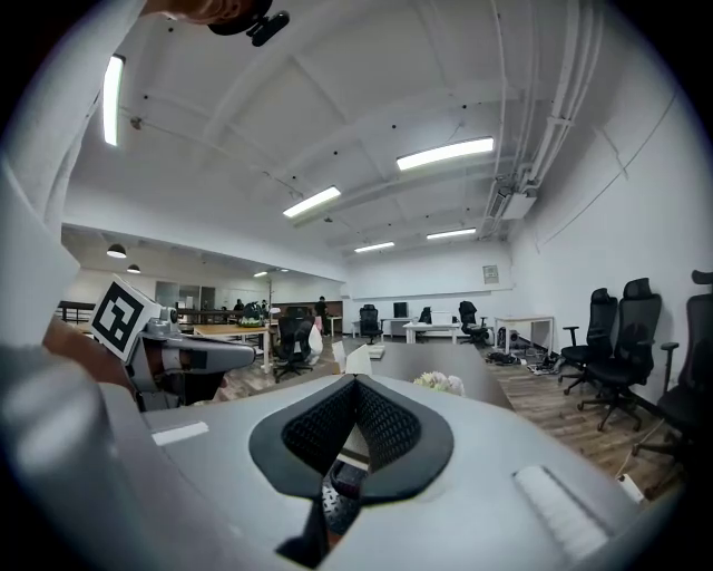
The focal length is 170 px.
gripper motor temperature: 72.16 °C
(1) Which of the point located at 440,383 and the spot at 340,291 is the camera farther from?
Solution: the spot at 340,291
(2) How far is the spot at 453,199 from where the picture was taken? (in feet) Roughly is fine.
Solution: 11 feet
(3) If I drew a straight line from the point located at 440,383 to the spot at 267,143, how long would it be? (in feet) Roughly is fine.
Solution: 12 feet
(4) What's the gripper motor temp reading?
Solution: 72.16 °C
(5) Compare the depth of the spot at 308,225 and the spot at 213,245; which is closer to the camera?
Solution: the spot at 213,245
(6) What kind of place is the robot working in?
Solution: It's an open office or workshop space with desks and chairs.
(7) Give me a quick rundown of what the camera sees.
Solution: A dark gripper sits front and center over a grey table, with a second gripper device carrying a marker off to the left. Behind it is a big room with white walls, desks and black office chairs, plus a few people in the background. Long bright lights hang from the ceiling.
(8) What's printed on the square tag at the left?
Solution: A black and white fiducial-style pattern
